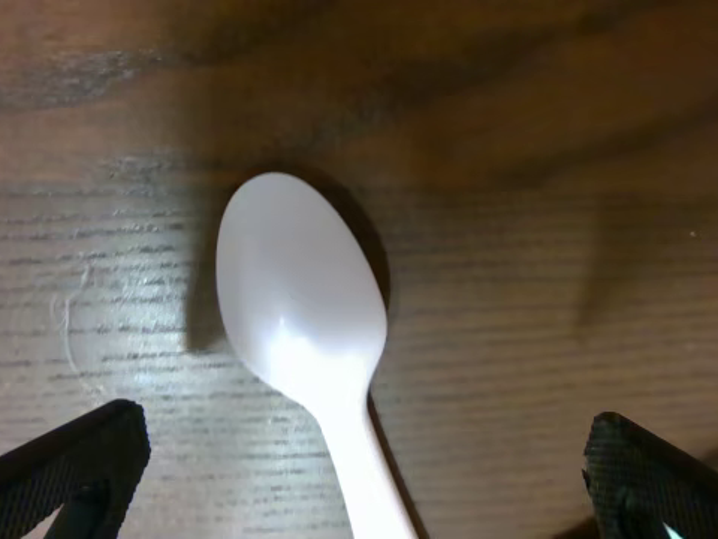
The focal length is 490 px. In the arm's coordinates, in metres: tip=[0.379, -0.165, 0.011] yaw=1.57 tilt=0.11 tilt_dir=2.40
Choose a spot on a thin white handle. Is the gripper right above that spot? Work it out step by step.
Thin white handle: at (371, 496)
Where the gripper would land: (356, 395)
Error right in the picture ≈ 0.005 m
Error up in the picture ≈ -0.036 m
Picture right, in the arm's axes = (cos(yaw), sin(yaw)) = (cos(1.57), sin(1.57)) = (0.001, 1.000)
Picture up, in the arm's axes = (-sin(yaw), cos(yaw)) = (-1.000, 0.001)
Move = error right * picture right + error up * picture up = 0.005 * (0.001, 1.000) + (-0.036) * (-1.000, 0.001) = (0.036, 0.005) m
Goal = tip + move = (0.379, -0.165) + (0.036, 0.005) = (0.415, -0.160) m
Distance to move = sqrt(0.036^2 + 0.005^2) = 0.036 m
Lined up (within 0.02 m)? 0.036 >= 0.02, so no
